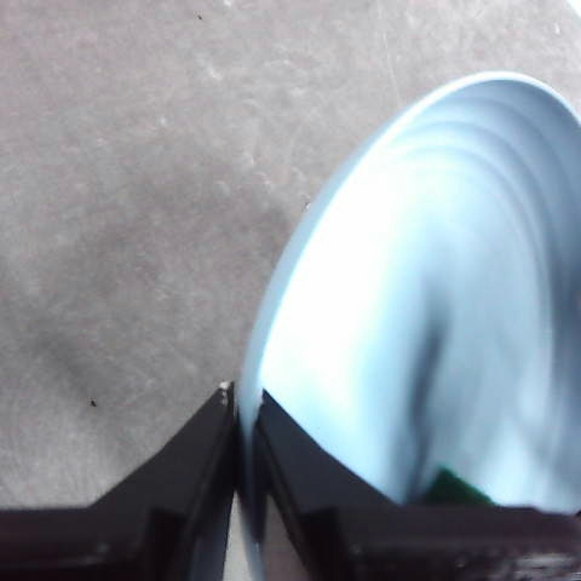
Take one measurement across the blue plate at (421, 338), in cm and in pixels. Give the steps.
Physical size ≈ 13.1 cm
Edges: (420, 493), (442, 88)
Size in the image = sqrt((442 - 420)^2 + (493 - 88)^2) = 406 px
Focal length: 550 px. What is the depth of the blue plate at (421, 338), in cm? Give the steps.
Depth = focal length * physical size / size in the image = 550 * 13.1 / 406 = 17.7 cm
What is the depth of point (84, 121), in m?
0.40
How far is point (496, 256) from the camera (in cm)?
20.4
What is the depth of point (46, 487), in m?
0.30
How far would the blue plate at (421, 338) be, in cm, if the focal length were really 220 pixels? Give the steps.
Depth = focal length * physical size / size in the image = 220 * 13.1 / 406 = 7.1 cm
